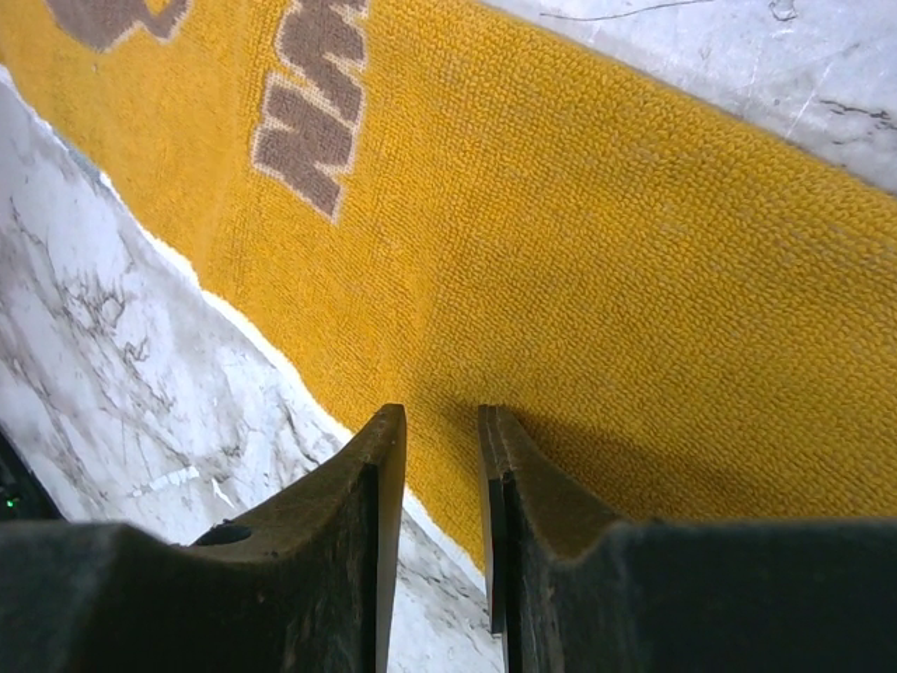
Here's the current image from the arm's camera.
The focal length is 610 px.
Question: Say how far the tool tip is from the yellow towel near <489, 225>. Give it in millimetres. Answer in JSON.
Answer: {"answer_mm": 47}

